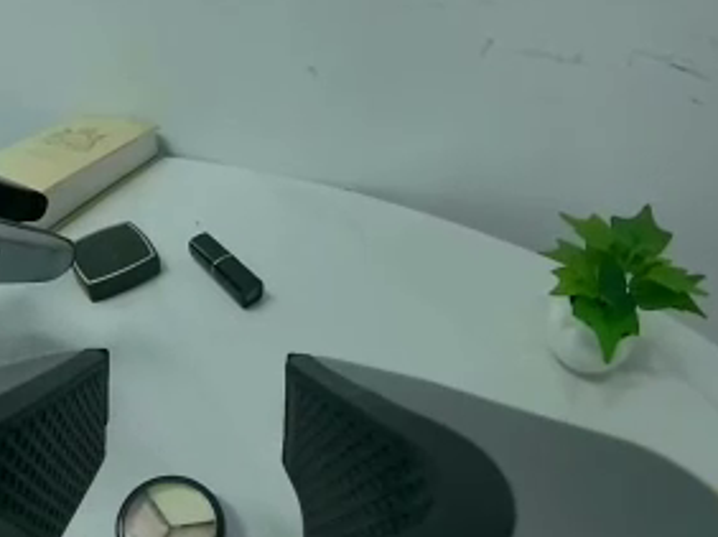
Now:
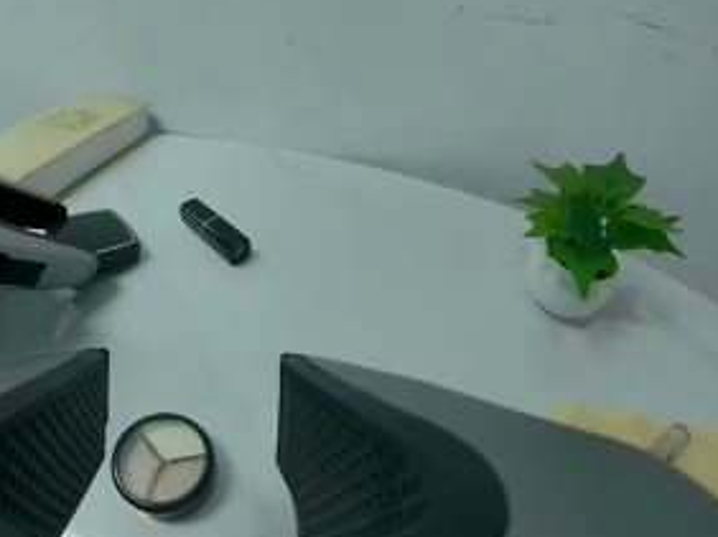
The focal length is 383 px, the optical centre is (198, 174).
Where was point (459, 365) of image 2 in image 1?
hidden
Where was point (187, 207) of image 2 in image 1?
[197, 242]
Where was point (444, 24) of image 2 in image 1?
[469, 59]
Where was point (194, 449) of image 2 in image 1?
[203, 515]
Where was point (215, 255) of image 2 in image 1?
[225, 297]
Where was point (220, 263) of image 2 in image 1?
[231, 305]
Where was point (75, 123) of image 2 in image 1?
[81, 144]
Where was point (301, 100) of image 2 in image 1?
[317, 130]
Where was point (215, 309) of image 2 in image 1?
[225, 356]
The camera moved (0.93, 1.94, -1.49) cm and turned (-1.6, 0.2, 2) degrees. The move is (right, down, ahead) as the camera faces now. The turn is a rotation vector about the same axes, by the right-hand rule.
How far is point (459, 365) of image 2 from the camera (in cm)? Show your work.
Same point in image 1: hidden, so can't triangulate
Depth ≈ 19.1 cm
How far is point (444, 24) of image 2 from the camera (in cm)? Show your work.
Same point in image 1: (469, 59)
Lens distortion: too large to triangulate
Depth ≈ 30.3 cm
